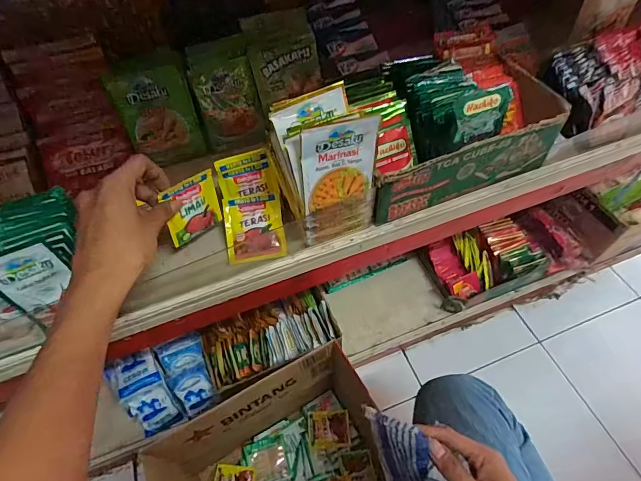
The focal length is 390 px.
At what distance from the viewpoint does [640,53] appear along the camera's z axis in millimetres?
563

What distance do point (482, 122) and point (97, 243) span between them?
0.399 m

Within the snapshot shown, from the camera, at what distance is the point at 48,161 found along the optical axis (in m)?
0.524

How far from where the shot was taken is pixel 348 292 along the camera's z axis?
0.907 meters

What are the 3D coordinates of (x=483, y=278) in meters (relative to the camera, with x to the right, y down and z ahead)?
(0.355, 0.082, 0.851)

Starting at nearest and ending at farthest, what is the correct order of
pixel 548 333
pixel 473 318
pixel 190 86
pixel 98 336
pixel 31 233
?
pixel 98 336 < pixel 31 233 < pixel 190 86 < pixel 473 318 < pixel 548 333

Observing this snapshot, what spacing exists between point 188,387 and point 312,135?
0.578 metres

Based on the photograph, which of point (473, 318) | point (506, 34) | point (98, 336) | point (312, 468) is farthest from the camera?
point (473, 318)

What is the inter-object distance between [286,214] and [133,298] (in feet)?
0.653

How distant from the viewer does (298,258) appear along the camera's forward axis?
465mm

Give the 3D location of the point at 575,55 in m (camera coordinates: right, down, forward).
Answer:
(0.353, -0.256, 0.542)

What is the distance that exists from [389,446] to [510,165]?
1.203ft

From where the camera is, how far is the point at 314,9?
0.646m

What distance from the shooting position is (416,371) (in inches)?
34.47

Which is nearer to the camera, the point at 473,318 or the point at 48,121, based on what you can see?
the point at 48,121

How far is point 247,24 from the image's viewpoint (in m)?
0.562

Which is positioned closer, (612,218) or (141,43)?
(141,43)

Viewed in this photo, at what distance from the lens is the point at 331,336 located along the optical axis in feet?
2.525

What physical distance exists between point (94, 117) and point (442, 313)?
2.460 ft

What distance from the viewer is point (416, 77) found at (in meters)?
0.488

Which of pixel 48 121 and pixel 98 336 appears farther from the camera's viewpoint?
pixel 48 121

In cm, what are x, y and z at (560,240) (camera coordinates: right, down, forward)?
(54.1, 0.1, 88.3)
